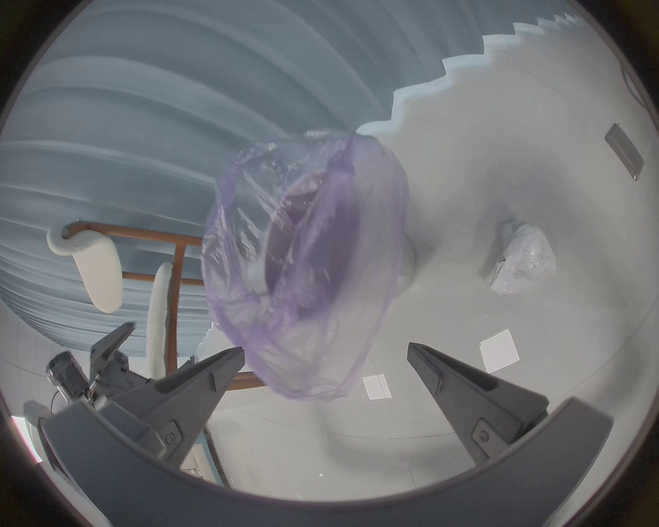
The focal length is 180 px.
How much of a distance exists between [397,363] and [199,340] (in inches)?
89.88

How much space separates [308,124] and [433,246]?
0.418m

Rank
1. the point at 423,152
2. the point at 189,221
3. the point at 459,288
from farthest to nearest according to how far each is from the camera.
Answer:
the point at 189,221, the point at 423,152, the point at 459,288

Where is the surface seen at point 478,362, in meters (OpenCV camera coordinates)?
(0.264, 0.174, 0.226)

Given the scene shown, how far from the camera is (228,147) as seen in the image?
38.5 centimetres

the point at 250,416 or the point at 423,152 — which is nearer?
the point at 423,152

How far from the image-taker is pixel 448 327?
28.1 cm

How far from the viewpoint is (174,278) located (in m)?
0.397

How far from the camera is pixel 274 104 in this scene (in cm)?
30.4

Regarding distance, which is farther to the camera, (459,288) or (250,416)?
(250,416)

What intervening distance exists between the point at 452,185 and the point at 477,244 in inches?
5.43

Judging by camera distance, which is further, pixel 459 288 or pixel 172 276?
pixel 172 276

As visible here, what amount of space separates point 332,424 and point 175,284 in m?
0.618

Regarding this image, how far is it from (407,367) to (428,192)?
0.384 m

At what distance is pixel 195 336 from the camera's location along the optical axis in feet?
5.025

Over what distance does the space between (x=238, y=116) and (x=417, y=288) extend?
59.2 cm

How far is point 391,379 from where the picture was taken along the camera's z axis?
33.9 cm

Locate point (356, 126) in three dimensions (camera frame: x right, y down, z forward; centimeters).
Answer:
(8.9, -43.2, 47.1)

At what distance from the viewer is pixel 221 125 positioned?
1.139ft

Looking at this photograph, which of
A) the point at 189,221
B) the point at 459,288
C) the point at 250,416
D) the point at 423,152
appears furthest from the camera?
the point at 250,416

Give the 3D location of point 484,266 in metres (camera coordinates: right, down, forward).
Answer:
(0.276, 0.005, 0.249)

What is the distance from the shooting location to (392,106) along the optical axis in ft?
1.291

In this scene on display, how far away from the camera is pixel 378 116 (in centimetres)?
40.7
